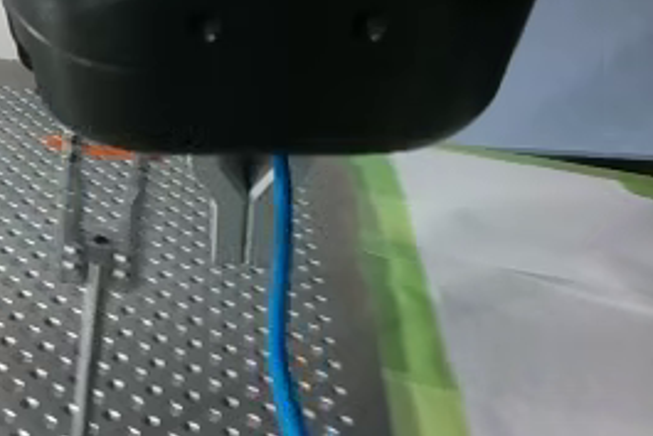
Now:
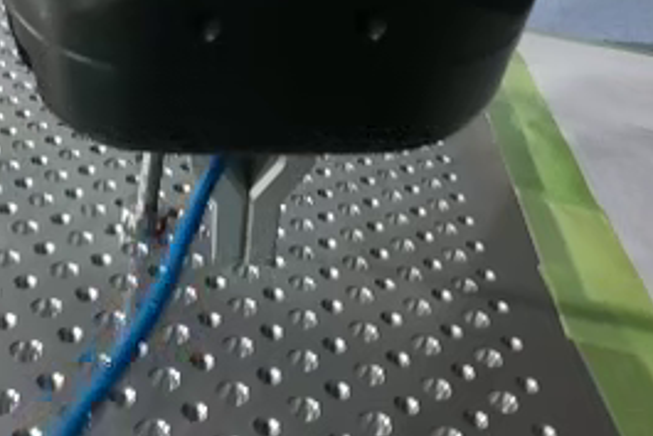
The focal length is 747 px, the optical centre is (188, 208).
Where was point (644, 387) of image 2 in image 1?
out of view
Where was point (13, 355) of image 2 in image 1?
out of view
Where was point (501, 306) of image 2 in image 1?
out of view
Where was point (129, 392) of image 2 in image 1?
out of view
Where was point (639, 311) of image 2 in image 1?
out of view
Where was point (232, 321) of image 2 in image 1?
out of view
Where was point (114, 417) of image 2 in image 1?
out of view
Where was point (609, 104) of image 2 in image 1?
[476, 242]
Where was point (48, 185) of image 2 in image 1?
out of view
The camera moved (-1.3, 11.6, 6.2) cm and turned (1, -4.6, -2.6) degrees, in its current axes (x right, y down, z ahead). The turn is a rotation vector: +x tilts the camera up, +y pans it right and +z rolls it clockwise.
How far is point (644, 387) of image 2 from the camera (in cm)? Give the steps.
In image 1: out of view, so can't triangulate
Depth ≈ 24.1 cm
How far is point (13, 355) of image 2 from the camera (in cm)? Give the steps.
In image 1: out of view, so can't triangulate
Depth ≈ 21.0 cm
